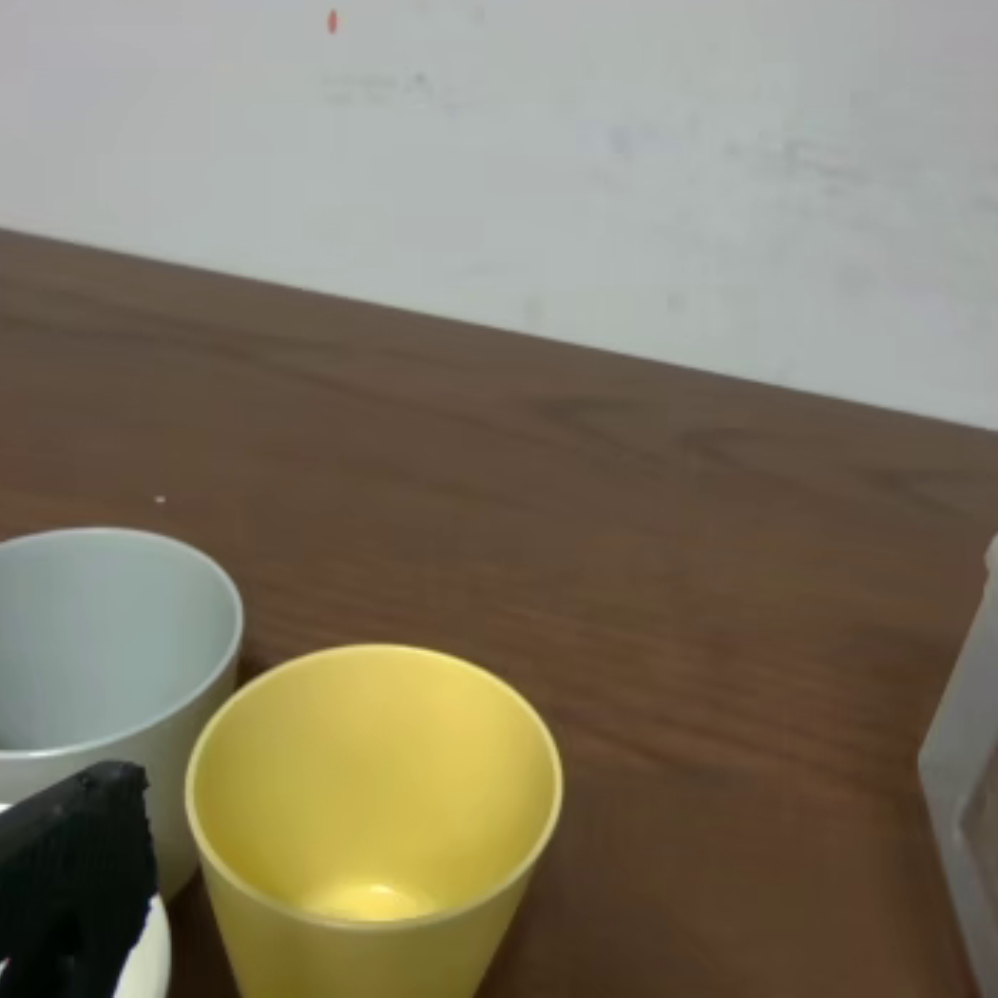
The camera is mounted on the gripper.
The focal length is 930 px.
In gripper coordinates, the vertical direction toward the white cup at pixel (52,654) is down.
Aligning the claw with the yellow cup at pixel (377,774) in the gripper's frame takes 52 mm to the left and 99 mm down.
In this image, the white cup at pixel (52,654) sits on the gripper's left.
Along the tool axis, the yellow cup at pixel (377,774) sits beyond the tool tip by 110 mm.
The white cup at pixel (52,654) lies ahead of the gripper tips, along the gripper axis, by 134 mm.
